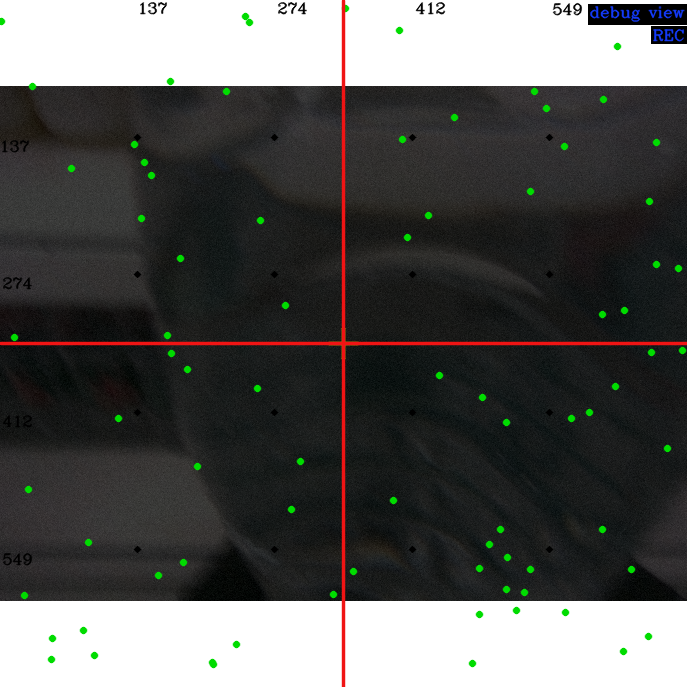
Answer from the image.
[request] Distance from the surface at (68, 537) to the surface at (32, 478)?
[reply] Measured point to point, the surface at (32, 478) and the surface at (68, 537) are 86 mm apart.
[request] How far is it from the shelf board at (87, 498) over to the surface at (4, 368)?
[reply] The straight-line distance between the shelf board at (87, 498) and the surface at (4, 368) is 141 mm.
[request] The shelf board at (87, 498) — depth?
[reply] The distance between the lens and the shelf board at (87, 498) is 408 mm.
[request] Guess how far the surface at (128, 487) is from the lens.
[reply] The distance between the camera and the surface at (128, 487) comes out to 418 mm.
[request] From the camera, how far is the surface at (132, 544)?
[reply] In this image, the depth of the surface at (132, 544) is roughly 377 mm.
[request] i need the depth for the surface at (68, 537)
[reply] The camera is separated from the surface at (68, 537) by 379 mm.
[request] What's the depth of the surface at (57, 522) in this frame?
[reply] The depth at the surface at (57, 522) is 389 mm.
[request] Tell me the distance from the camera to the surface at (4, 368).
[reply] Seen from the camera, the surface at (4, 368) lies at a depth of 383 mm.
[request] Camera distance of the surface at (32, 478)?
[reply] The camera sees the surface at (32, 478) at a depth of 422 mm.
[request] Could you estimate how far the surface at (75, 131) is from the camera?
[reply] As far as I can tell, the surface at (75, 131) is 317 mm from the camera.
